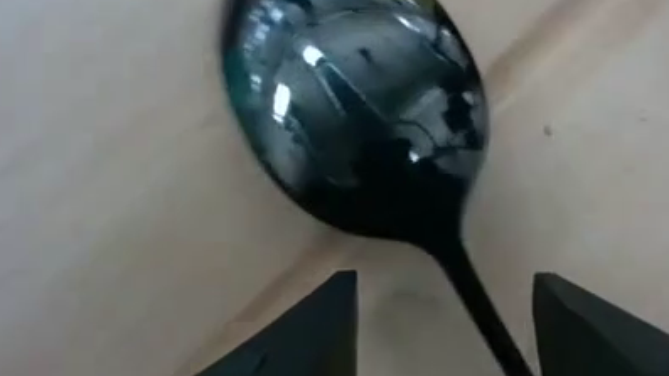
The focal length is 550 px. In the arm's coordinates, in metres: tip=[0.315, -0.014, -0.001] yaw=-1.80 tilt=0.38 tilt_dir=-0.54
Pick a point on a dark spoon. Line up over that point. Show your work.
Dark spoon: at (356, 91)
Where the gripper would land: (447, 294)
Offset right in the picture ≈ -0.019 m
Offset up in the picture ≈ 0.037 m
Picture right, in the arm's axes = (cos(yaw), sin(yaw)) = (cos(-1.80), sin(-1.80)) = (-0.227, -0.974)
Picture up, in the arm's axes = (-sin(yaw), cos(yaw)) = (0.974, -0.227)
Move = offset right · picture right + offset up · picture up = -0.019 · (-0.227, -0.974) + 0.037 · (0.974, -0.227) = (0.040, 0.010) m
Target = tip + move = (0.315, -0.014) + (0.040, 0.010) = (0.355, -0.004) m
Distance to move = √(0.040² + 0.010²) = 0.041 m
Lined up before moving (within 0.02 m)? 0.041 ≥ 0.02, so no
